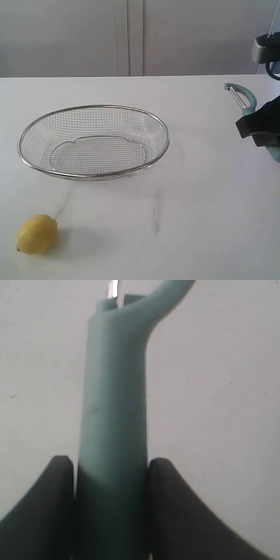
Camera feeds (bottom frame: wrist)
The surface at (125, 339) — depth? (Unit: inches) It's about 4.6 inches away.
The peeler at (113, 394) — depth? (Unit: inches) It's about 4.4 inches away.
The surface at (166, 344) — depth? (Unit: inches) It's about 12.5 inches away.
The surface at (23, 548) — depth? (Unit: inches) It's about 2.9 inches away.
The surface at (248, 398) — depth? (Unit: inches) It's about 12.5 inches away.
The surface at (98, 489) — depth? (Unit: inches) It's about 4.1 inches away.
